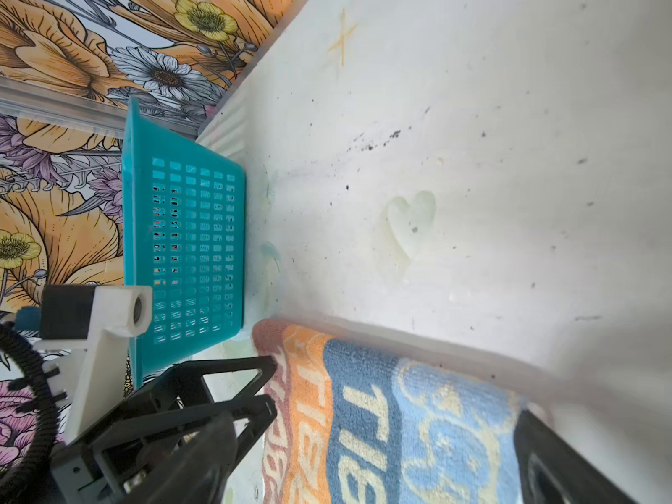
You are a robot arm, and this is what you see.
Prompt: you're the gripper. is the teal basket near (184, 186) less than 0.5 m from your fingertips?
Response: Yes

